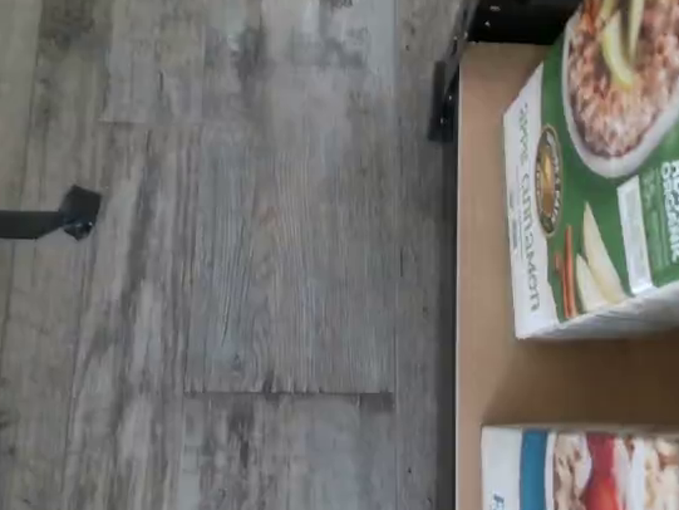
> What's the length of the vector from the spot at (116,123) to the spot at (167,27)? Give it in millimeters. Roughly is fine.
~78 millimetres
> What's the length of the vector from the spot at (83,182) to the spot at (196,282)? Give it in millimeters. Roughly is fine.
~103 millimetres
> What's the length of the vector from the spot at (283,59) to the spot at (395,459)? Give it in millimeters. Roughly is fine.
~279 millimetres
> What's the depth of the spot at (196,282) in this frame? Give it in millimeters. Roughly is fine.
~492 millimetres
